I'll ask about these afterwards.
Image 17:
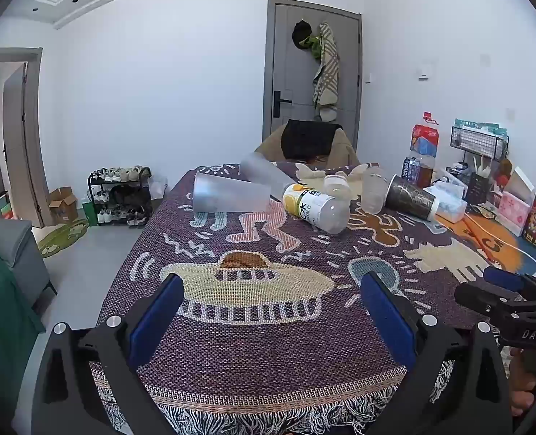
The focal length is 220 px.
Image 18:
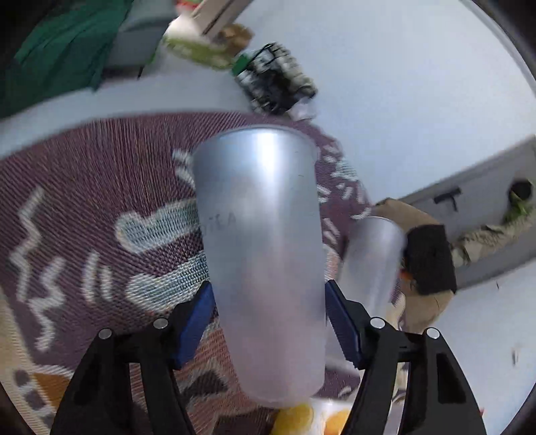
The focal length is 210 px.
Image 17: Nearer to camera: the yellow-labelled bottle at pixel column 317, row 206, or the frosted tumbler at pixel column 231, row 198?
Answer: The yellow-labelled bottle is nearer the lens.
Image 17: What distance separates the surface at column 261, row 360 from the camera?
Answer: About 18.3 centimeters.
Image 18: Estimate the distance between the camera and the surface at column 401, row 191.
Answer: It's roughly 126.1 centimeters from the lens.
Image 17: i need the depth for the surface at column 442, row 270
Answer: 28.5 centimeters.
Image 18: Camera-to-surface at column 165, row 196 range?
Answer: About 12.9 centimeters.
